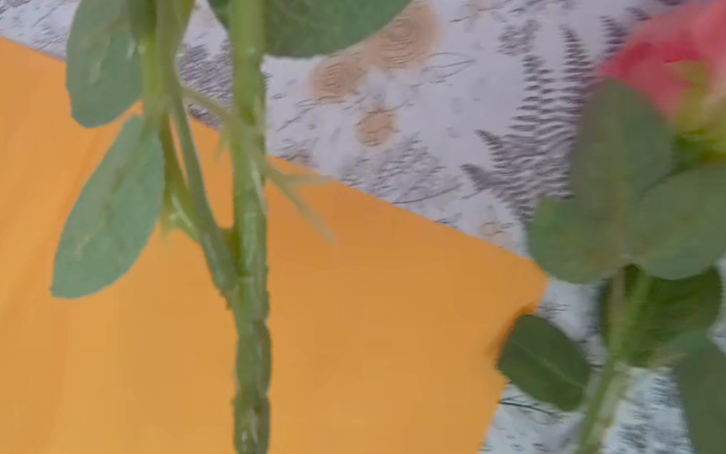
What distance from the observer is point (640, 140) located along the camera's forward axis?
25.4 cm

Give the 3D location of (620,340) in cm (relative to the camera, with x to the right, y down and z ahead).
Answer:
(9.5, 4.1, 23.5)

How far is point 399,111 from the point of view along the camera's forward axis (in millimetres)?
304

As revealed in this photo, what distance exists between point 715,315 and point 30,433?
1.084 feet

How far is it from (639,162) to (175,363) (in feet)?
0.77

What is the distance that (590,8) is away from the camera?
0.31 metres

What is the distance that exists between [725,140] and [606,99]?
0.149 feet

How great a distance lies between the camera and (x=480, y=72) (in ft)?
1.00

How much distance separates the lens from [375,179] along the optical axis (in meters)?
0.29

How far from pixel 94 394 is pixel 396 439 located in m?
0.16

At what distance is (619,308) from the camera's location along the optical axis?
9.34 inches

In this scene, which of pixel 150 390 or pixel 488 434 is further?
pixel 150 390

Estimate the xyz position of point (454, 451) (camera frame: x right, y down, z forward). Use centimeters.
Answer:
(3.7, 9.3, 25.4)

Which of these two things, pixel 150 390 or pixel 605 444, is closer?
pixel 605 444

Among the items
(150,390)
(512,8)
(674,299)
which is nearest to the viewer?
(674,299)

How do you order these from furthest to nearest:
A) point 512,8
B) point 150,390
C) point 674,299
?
1. point 512,8
2. point 150,390
3. point 674,299

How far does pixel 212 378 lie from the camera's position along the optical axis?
10.79 inches

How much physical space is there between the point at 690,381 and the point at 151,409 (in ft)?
0.80

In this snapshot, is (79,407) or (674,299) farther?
(79,407)

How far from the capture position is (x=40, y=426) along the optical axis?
0.910ft

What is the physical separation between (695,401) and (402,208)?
0.14 m

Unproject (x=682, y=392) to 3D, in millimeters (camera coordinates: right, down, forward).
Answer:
(123, 62, 249)

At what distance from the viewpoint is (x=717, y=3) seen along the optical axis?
241mm
